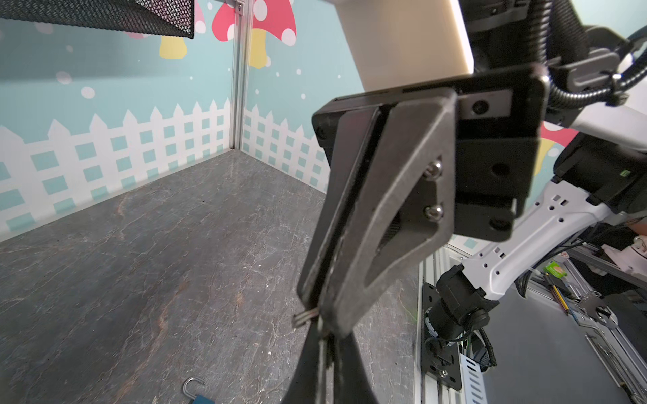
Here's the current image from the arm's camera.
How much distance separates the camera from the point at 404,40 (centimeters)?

about 9.3 centimeters

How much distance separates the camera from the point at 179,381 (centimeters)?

about 30.1 centimeters

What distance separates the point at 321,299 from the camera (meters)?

about 0.066 meters

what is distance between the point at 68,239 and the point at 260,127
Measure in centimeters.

about 55.2 centimeters

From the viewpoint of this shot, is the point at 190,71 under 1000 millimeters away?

yep

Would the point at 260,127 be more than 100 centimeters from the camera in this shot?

nope

